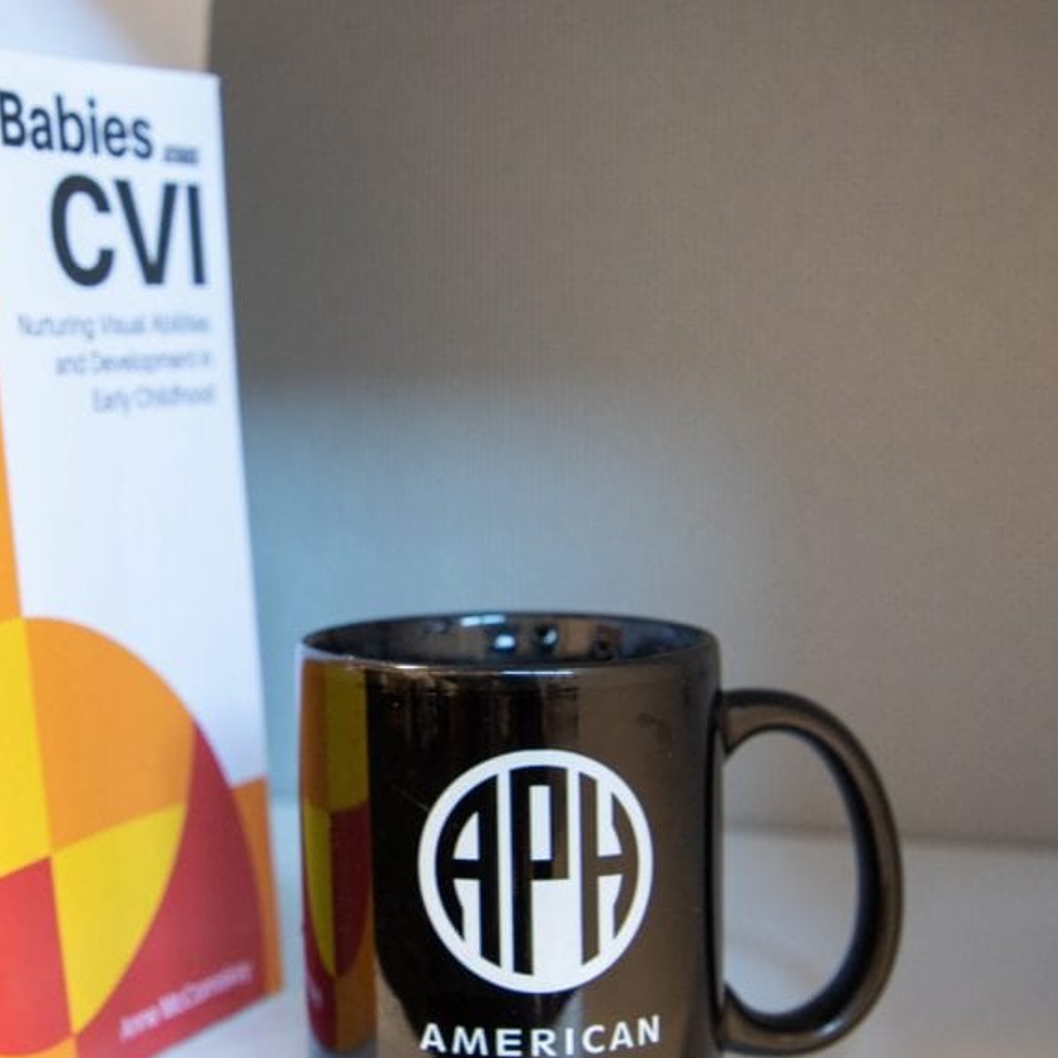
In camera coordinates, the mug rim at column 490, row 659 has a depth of 62 centimetres.
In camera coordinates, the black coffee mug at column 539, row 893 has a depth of 55 centimetres.
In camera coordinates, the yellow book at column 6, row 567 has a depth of 60 centimetres.
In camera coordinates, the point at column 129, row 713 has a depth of 64 centimetres.
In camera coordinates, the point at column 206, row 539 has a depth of 67 centimetres.
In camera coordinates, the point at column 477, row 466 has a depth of 79 centimetres.
